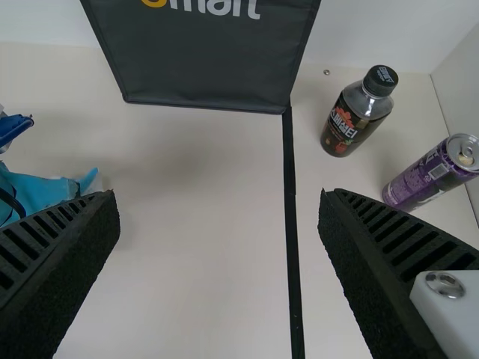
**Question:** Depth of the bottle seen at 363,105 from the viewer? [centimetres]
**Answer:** Approximately 40.3 cm

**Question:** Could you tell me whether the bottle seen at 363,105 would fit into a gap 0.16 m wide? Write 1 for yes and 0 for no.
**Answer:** 1

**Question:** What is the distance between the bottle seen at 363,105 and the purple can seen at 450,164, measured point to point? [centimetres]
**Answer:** Approximately 13.0 cm

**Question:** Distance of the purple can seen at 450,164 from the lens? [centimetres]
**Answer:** Approximately 35.0 cm

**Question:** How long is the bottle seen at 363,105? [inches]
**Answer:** Approximately 6.5 in

